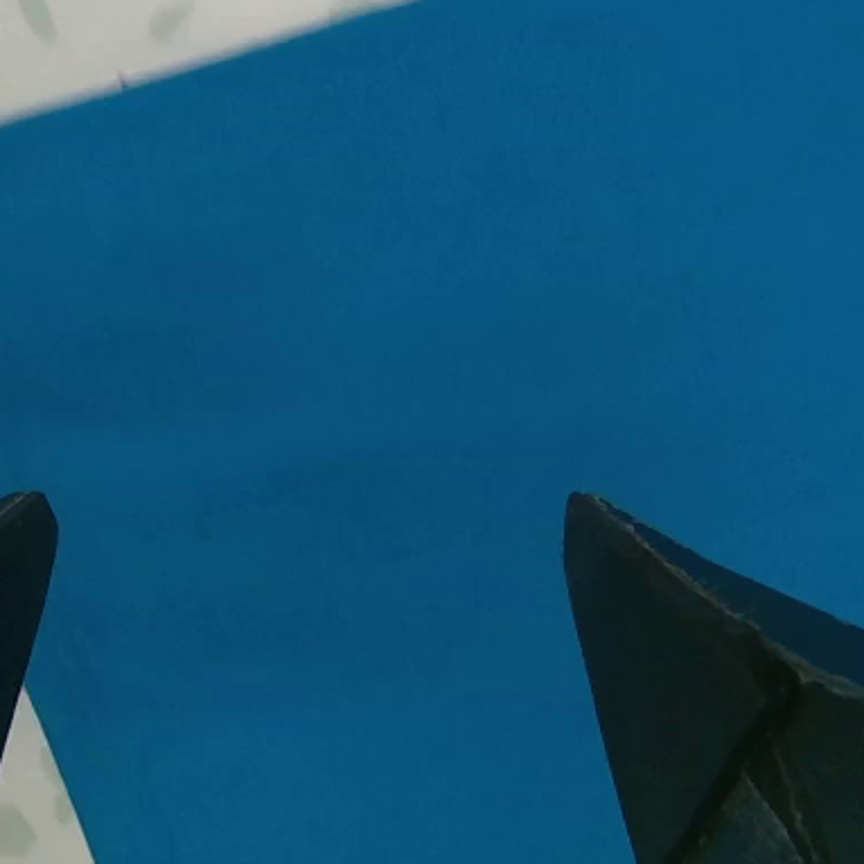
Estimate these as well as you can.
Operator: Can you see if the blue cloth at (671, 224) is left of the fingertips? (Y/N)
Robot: N
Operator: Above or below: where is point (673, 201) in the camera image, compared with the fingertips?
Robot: above
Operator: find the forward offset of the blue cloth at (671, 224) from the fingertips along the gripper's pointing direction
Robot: 16.3 cm
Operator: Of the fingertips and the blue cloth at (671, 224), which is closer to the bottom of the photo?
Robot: the fingertips
